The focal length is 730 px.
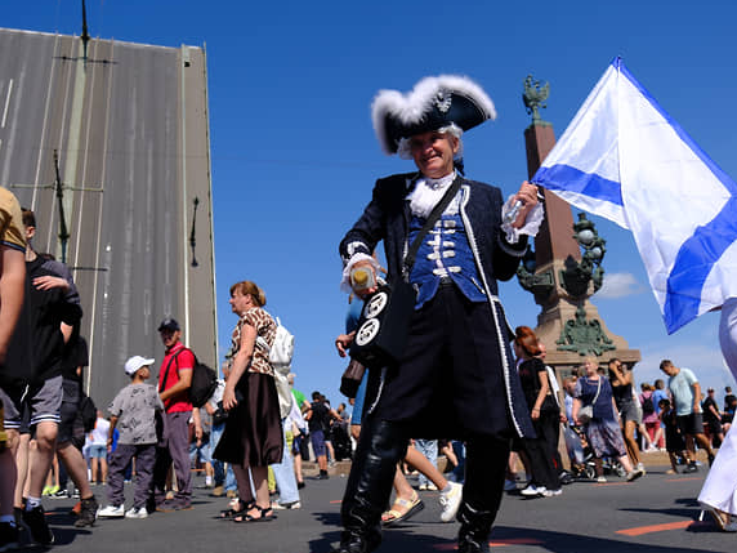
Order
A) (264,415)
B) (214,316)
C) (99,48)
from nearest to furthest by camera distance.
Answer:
(264,415) < (214,316) < (99,48)

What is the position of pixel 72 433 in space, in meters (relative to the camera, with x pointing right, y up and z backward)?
(-2.37, -1.26, -5.88)

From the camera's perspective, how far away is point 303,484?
10.8m

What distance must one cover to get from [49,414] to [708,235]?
3.47 m

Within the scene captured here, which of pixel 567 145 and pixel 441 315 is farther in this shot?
pixel 567 145

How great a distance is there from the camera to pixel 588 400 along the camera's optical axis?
890cm

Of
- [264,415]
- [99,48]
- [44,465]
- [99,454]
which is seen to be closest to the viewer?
[44,465]

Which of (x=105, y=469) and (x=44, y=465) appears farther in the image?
(x=105, y=469)

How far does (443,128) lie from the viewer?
8.91ft

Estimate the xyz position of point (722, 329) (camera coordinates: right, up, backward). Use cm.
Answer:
(170, -25, -349)

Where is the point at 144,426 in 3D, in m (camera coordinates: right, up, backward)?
(-1.79, -1.20, -5.87)

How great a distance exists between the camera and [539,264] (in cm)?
1683

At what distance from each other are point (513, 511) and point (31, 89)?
23390 millimetres

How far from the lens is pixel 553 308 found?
15.9 meters

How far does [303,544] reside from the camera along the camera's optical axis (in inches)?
136

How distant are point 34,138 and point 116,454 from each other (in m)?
19.4

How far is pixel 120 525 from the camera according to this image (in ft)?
16.8

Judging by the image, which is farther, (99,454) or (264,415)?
(99,454)

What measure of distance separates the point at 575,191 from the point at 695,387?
734 centimetres

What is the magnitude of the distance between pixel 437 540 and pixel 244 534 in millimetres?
1199

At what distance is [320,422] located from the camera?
46.2 ft

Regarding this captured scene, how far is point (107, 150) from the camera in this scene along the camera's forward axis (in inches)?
904

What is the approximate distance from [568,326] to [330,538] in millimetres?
12564
